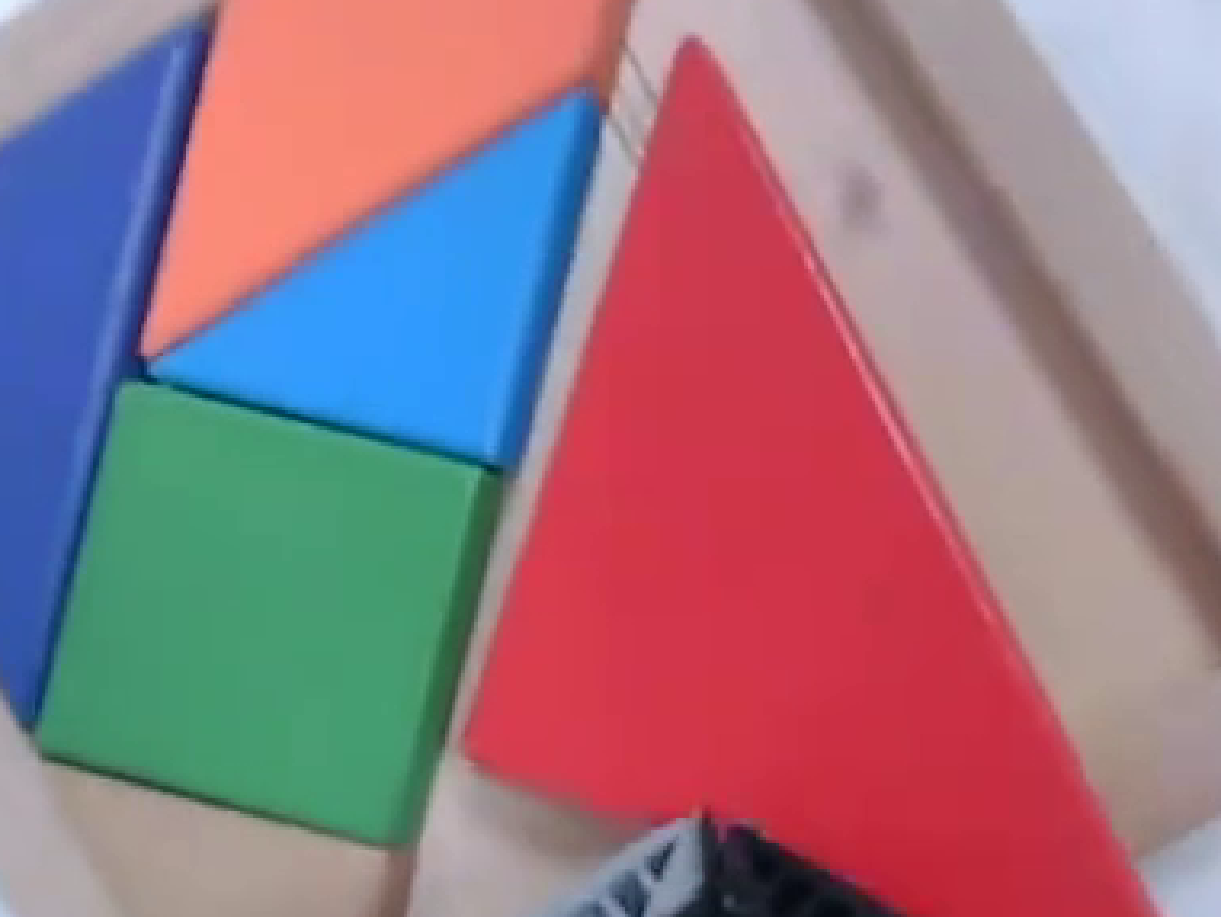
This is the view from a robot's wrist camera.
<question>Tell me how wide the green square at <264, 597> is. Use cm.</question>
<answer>Best guess: 3.8 centimetres.</answer>
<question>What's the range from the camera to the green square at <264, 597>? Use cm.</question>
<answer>Roughly 13.8 centimetres.</answer>
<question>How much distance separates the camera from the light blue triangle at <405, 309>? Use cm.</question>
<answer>About 13.8 centimetres from the camera.</answer>
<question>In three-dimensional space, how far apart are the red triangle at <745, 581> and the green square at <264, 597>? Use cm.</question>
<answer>Roughly 4.6 centimetres.</answer>
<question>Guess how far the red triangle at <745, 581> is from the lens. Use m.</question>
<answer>Depth: 0.134 metres.</answer>
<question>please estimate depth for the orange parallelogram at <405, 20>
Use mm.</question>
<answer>Approximately 138 millimetres.</answer>
